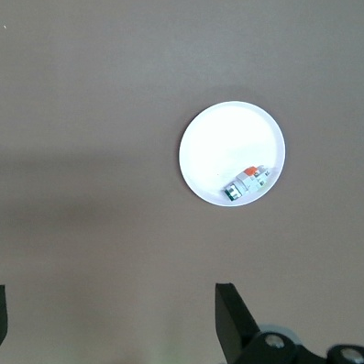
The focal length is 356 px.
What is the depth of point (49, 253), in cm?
66.2
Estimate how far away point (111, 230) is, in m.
0.655
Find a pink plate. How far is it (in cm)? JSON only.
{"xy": [214, 137], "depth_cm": 62.1}
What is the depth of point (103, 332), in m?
0.691
